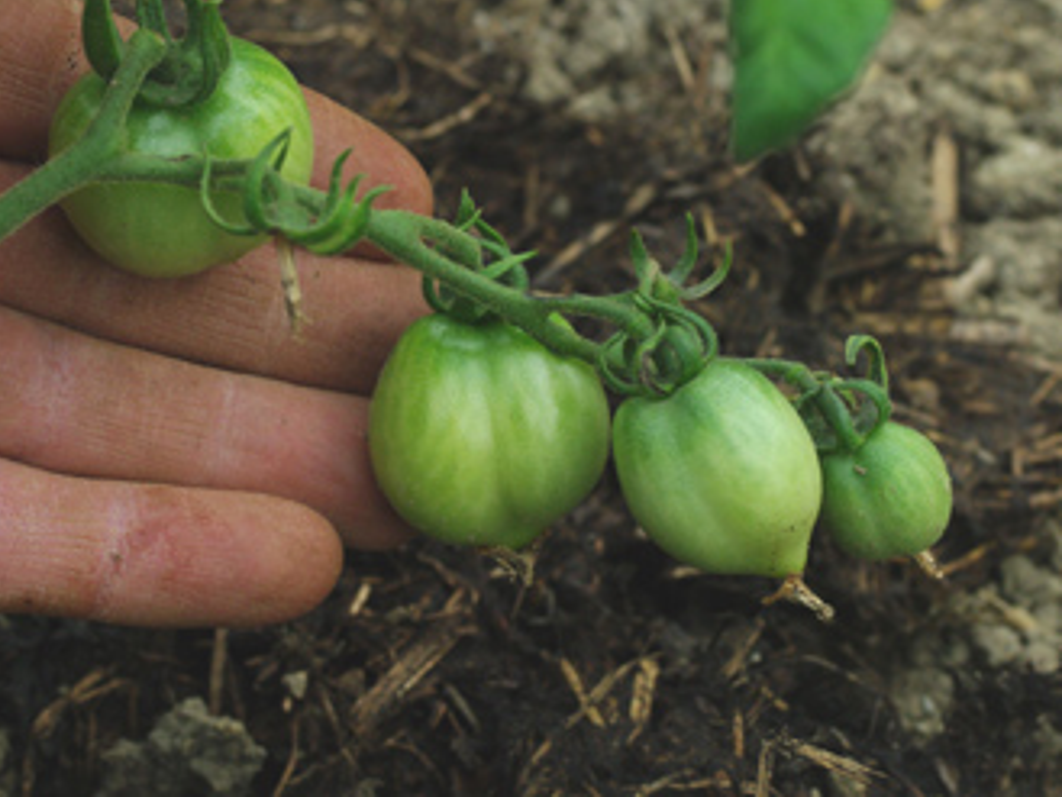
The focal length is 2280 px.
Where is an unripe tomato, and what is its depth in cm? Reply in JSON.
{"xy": [182, 133], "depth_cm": 29.6}
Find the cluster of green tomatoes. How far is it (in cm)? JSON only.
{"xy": [518, 395], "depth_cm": 30.6}
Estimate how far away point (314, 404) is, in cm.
34.3
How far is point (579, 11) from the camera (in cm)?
43.8
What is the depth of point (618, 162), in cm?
40.5
